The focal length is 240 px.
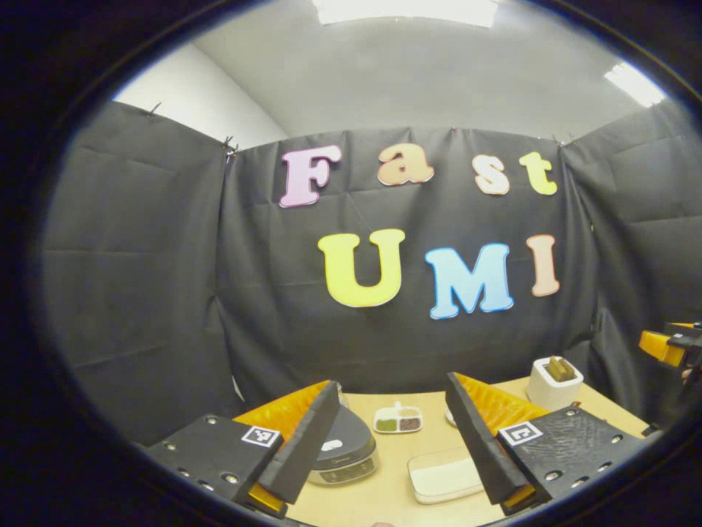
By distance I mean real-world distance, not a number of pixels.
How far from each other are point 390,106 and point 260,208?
6.540ft

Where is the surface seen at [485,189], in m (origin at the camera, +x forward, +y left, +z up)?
(0.870, -0.583, 0.384)

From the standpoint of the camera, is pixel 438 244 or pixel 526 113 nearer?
pixel 438 244

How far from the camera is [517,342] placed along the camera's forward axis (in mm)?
809

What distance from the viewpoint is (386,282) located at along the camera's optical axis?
92.1 cm

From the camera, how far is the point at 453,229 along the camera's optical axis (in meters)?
0.888

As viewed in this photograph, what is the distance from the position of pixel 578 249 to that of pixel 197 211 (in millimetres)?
1903

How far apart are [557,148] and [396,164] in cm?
102.2

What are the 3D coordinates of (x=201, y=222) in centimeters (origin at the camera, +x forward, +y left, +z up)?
(96.1, 74.4, 22.5)

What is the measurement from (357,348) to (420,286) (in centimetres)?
39.4

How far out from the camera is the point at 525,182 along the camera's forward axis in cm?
83.5

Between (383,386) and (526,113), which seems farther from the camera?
(526,113)

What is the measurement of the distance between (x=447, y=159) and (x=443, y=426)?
1238 mm

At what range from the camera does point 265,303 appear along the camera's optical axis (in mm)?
997

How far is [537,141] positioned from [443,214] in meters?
0.850

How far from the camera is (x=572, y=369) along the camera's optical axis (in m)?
0.407

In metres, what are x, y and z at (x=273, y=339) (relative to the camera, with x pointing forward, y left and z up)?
(0.986, 0.367, -0.386)

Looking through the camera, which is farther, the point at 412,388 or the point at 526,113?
the point at 526,113

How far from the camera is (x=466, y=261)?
2.866 ft

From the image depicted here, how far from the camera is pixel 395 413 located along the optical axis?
0.691 meters

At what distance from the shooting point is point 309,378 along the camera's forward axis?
0.958 meters
